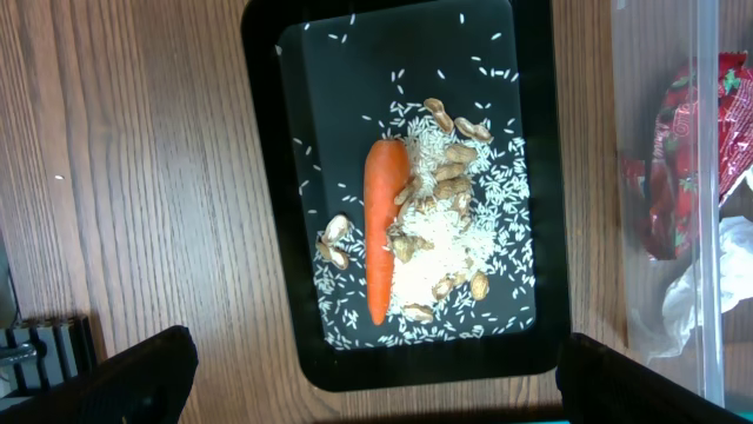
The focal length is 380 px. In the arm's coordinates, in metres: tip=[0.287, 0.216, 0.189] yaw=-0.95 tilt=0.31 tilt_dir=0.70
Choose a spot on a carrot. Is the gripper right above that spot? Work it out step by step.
Carrot: pixel (380, 230)
Spot straight below the gripper: (383, 227)
Gap right in the image ≈ -0.003 m
Gap up in the image ≈ -0.002 m
Image right, in the arm's axes = (cos(yaw), sin(yaw)) = (cos(-0.95), sin(-0.95)) = (0.582, -0.813)
Image up, in the arm's axes = (-sin(yaw), cos(yaw)) = (0.813, 0.582)
Move = gap right * image right + gap up * image up = -0.003 * (0.582, -0.813) + (-0.002) * (0.813, 0.582) = (-0.003, 0.001) m
New position = tip + move = (0.287, 0.216) + (-0.003, 0.001) = (0.284, 0.217) m
Distance to move = sqrt((-0.003)^2 + 0.001^2) = 0.003 m
Lined up (within 0.02 m)? 0.003 < 0.02, so yes
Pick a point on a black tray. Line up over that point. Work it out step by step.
Black tray: pixel (282, 177)
Spot straight below the gripper: (383, 227)
Gap right in the image ≈ -0.075 m
Gap up in the image ≈ 0.033 m
Image right, in the arm's axes = (cos(yaw), sin(yaw)) = (cos(-0.95), sin(-0.95)) = (0.582, -0.813)
Image up, in the arm's axes = (-sin(yaw), cos(yaw)) = (0.813, 0.582)
Move = gap right * image right + gap up * image up = -0.075 * (0.582, -0.813) + 0.033 * (0.813, 0.582) = (-0.017, 0.080) m
New position = tip + move = (0.287, 0.216) + (-0.017, 0.080) = (0.270, 0.296) m
Distance to move = sqrt((-0.017)^2 + 0.080^2) = 0.082 m
Lined up already (within 0.02 m)? 0.082 >= 0.02, so no
